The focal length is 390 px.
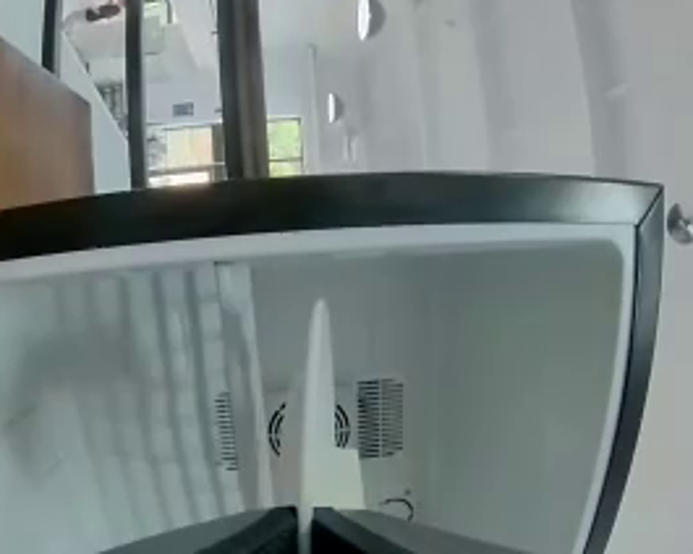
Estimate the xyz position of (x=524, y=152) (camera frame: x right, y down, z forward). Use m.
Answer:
(2.008, -1.420, 4.303)

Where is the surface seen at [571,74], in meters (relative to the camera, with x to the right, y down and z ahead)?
(2.219, -2.015, 3.522)

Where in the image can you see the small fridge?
(249, 212)

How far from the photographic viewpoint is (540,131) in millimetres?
4051

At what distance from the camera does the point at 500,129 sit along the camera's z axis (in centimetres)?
457.3

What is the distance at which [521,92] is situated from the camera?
13.761 feet

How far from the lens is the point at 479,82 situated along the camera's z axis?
15.622ft

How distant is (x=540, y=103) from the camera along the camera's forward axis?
13.071 feet

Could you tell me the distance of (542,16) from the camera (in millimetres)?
3704

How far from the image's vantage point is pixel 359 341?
0.287 metres

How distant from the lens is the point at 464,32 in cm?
480.0
